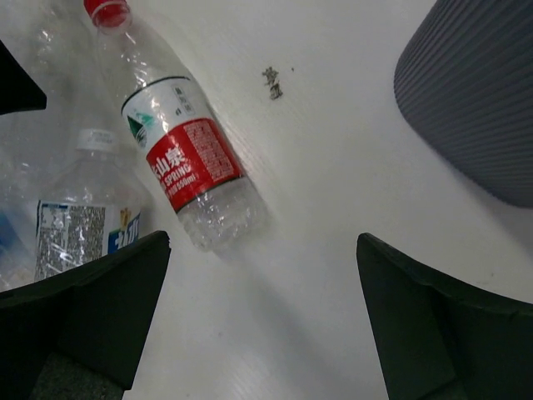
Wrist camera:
> Is the red-labelled bottle at column 184, row 159 less than 70 mm away from the gripper tips or not? Return a boolean.
false
> How much approach distance remains between the fingertips and the bin at column 475, row 92?
Something like 89 mm.
> How far does the bin at column 475, row 92 sit to either side of the jaws?
Around 124 mm right.
